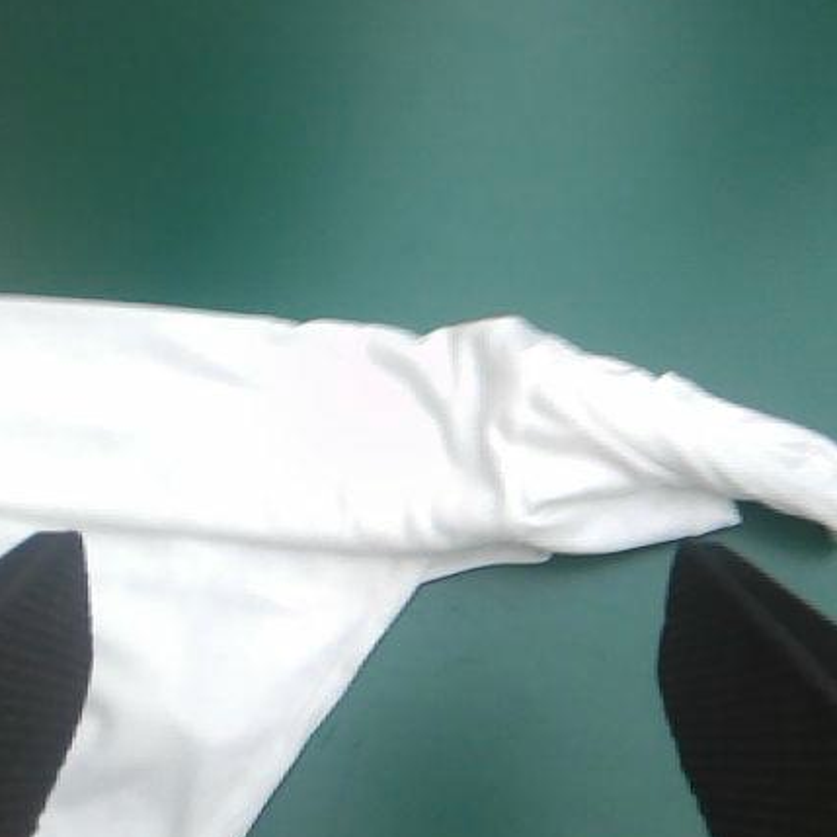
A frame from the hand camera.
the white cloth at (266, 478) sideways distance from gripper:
left by 4.9 cm
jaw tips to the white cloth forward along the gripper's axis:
29.3 cm
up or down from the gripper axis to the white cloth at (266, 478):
down
